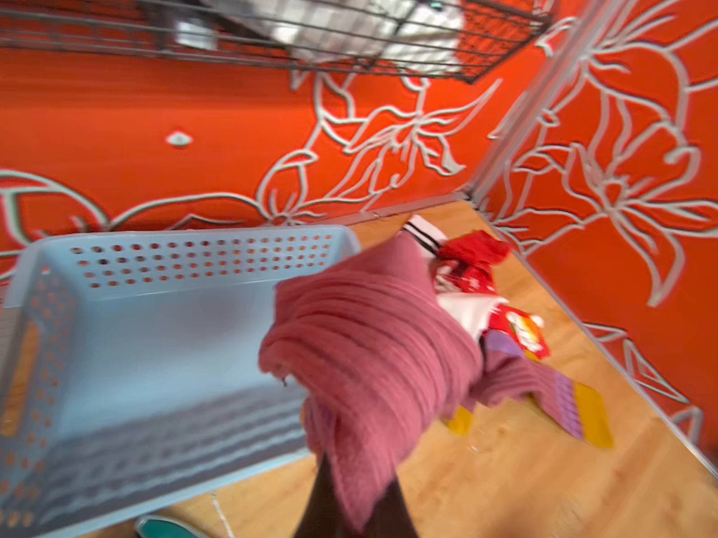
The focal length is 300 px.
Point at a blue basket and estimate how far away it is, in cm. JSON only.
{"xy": [156, 416], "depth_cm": 27.1}
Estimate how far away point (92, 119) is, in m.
0.256
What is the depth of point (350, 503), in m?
0.065
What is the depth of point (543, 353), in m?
0.443
